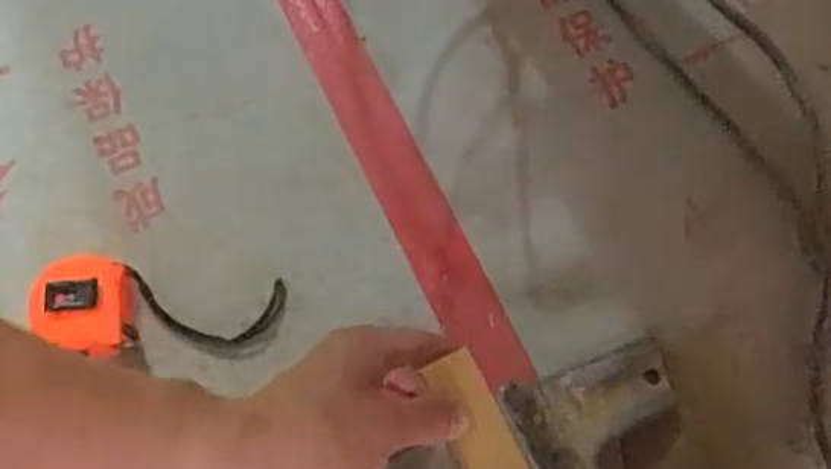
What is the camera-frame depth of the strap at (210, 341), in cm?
57.7
